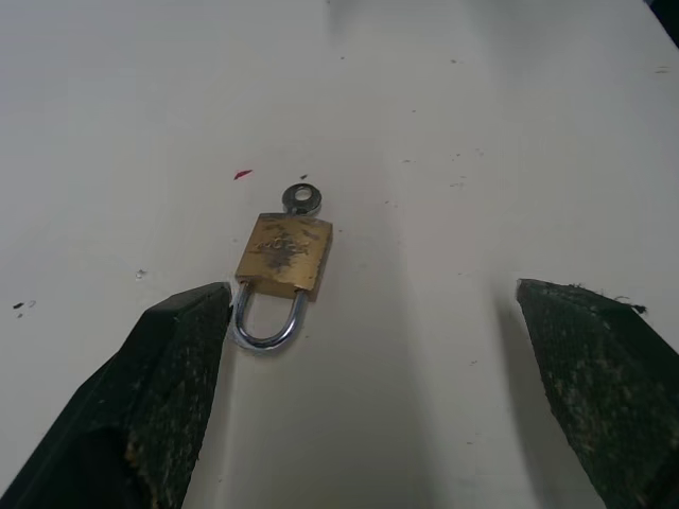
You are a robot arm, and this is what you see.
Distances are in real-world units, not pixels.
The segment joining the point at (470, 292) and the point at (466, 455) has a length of 4.3 centimeters.
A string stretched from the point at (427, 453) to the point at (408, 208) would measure 7.3 centimeters.
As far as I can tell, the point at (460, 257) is 12.4 centimeters from the camera.
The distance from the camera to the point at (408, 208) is 13.6 centimeters.
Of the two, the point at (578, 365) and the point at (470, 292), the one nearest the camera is the point at (578, 365).
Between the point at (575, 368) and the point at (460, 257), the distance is 5.2 centimeters.
